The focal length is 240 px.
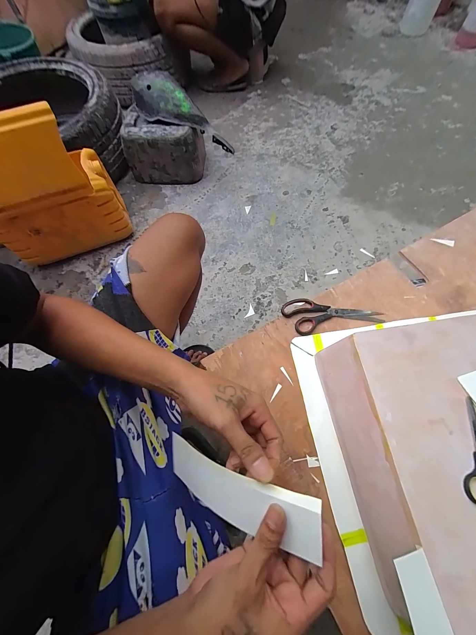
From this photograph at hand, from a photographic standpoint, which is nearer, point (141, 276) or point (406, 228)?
point (141, 276)

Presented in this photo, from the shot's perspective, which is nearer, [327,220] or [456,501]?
[456,501]

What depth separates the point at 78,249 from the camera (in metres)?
0.913

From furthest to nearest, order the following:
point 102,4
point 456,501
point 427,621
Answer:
point 102,4
point 456,501
point 427,621

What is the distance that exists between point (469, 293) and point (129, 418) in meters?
0.803

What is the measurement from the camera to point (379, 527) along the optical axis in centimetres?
36.9

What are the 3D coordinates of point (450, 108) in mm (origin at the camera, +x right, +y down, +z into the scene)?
(1114, -1094, 1277)

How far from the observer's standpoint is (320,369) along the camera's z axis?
0.504 m

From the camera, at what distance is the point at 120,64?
116.8 cm

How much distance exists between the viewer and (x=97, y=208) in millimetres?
801

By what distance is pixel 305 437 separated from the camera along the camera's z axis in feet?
1.586

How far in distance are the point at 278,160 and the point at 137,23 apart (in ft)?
3.069

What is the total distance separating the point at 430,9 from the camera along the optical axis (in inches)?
56.81

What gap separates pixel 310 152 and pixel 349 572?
145.9 cm

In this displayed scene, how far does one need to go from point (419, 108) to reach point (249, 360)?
1666mm

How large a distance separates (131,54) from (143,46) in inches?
2.60

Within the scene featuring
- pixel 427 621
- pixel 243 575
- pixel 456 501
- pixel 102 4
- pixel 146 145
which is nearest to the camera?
pixel 243 575

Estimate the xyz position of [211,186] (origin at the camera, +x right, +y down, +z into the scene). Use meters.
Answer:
(-0.118, -0.592, 1.106)

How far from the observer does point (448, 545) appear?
31.4cm

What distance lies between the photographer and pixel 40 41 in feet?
5.116

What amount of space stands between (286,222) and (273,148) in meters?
0.453

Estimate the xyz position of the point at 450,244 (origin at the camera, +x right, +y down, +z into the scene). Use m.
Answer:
(0.581, -0.199, 0.664)
